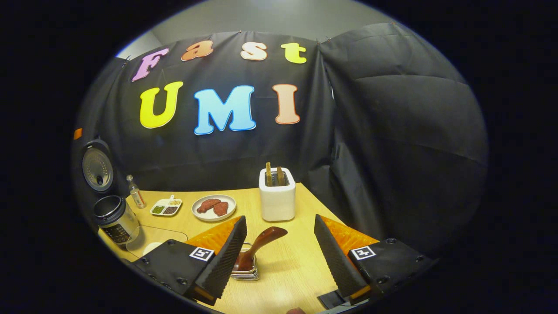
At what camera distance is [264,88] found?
30.42 inches

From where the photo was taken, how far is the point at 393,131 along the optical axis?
522 mm

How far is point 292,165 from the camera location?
3.089ft

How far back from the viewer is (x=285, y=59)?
0.78 m

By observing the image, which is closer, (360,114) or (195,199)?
(195,199)

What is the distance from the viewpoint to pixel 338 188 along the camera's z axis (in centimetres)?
86.0

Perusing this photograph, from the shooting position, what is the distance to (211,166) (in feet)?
2.43

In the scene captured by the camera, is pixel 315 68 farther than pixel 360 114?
Yes

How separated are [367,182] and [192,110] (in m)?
1.13

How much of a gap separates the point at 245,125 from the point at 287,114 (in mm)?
279

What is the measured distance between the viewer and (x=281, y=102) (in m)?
0.82

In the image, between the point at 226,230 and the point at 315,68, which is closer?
the point at 226,230

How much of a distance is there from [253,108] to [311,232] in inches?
30.26

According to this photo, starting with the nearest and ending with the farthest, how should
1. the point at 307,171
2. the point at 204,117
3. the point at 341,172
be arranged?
1. the point at 204,117
2. the point at 341,172
3. the point at 307,171

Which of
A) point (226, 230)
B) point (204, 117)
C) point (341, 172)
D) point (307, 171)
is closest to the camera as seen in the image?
point (226, 230)

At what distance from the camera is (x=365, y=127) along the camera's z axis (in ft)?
2.21

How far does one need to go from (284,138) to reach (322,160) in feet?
1.06

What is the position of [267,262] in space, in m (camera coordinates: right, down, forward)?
(-0.034, 0.309, 0.281)

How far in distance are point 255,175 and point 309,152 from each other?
40.8 cm

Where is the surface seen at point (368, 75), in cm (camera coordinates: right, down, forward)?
(51.8, -56.9, 54.6)

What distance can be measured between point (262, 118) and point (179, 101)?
53.8cm

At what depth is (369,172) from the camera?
27.14 inches

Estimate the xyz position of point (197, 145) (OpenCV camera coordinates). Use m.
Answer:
(-0.471, -0.102, 0.692)
